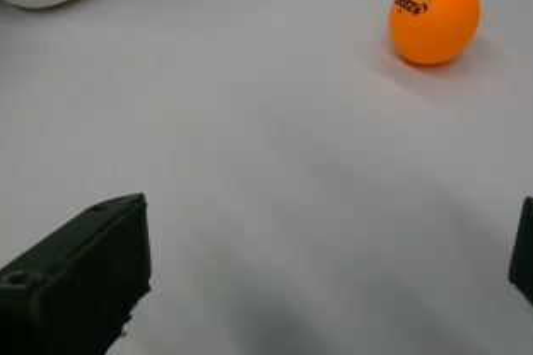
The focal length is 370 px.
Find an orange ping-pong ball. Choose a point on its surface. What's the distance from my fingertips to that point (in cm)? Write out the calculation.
Where the fingertips would meet: at (320, 198), depth ≈ 11.2 cm
Orange ping-pong ball: at (434, 19), depth ≈ 15.6 cm
Forward = object depth - fingertip depth = 15.6 - 11.2 = 4.4 cm
Right of the fingertips ≈ 5.2 cm
Down from the fingertips ≈ -7.3 cm
Straight-line distance = √(forward² + right² + down²) = √(4.4² + 5.2² + (-7.3)²) = 10.0 cm
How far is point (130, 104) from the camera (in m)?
0.183
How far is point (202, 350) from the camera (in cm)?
12.0
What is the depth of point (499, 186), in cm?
14.2
